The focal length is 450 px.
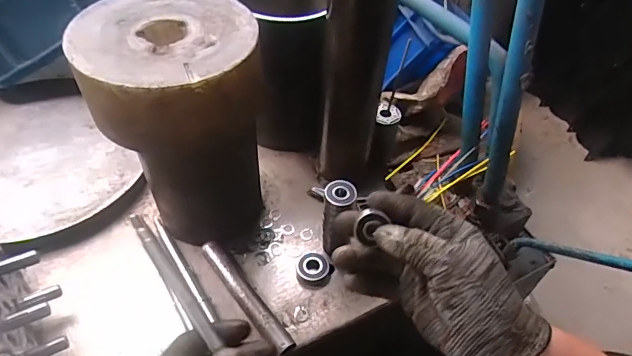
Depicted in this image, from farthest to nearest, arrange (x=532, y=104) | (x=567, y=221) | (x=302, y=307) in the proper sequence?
(x=532, y=104)
(x=567, y=221)
(x=302, y=307)

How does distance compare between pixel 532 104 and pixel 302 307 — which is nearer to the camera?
pixel 302 307

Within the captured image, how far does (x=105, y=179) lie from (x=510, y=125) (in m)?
0.476

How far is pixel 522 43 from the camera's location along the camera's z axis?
0.467 metres

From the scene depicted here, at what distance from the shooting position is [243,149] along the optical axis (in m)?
0.435

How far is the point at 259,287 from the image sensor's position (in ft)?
1.527

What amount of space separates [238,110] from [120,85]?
9.0cm

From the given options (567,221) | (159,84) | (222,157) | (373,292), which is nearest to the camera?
(159,84)

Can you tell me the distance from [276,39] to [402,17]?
1.043ft

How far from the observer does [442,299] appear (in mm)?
313

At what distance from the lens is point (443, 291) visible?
1.024ft

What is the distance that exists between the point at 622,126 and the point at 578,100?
15.4 centimetres

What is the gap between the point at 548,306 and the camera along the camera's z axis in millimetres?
1067

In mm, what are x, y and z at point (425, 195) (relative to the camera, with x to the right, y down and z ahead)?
(157, 25, 640)

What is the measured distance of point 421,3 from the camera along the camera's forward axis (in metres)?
0.631

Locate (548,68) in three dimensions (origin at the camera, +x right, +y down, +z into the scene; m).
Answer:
(0.718, -0.338, 1.370)

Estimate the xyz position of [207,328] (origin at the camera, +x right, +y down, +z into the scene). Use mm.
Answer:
(-81, 113, 342)

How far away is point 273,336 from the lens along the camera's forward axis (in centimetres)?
41.4

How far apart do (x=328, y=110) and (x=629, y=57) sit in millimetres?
1029

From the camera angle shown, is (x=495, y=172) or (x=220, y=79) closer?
(x=220, y=79)

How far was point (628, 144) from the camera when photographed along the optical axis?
48.39 inches

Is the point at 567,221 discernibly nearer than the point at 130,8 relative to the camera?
No

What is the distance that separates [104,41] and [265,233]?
0.245m
